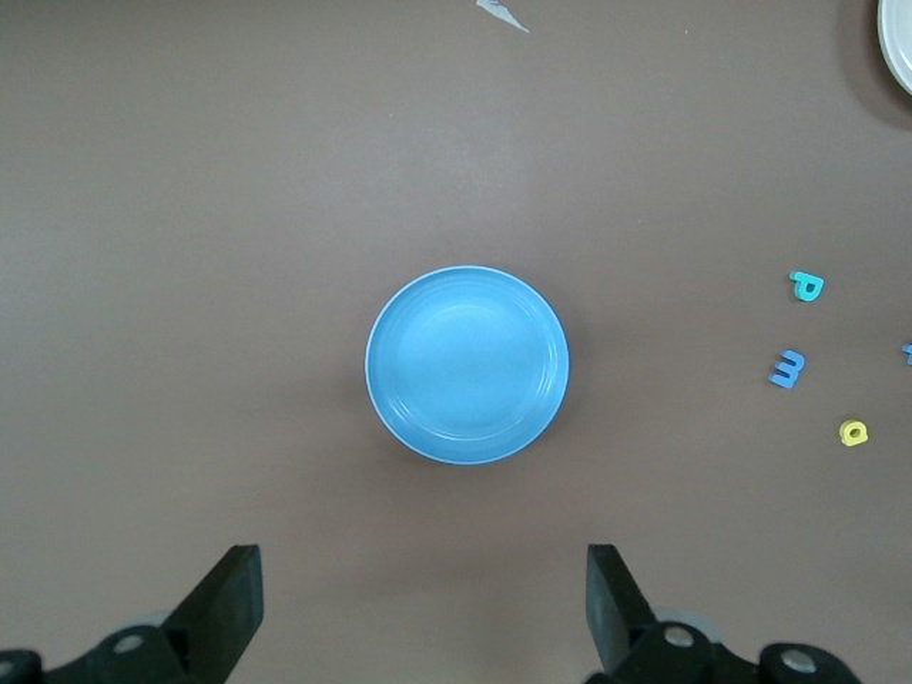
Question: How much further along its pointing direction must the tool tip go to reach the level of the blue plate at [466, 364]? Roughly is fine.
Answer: about 39 cm

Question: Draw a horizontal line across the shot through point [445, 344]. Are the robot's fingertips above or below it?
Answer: below

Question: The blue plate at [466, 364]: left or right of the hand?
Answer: right

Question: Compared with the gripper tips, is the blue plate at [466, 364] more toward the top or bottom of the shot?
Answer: top

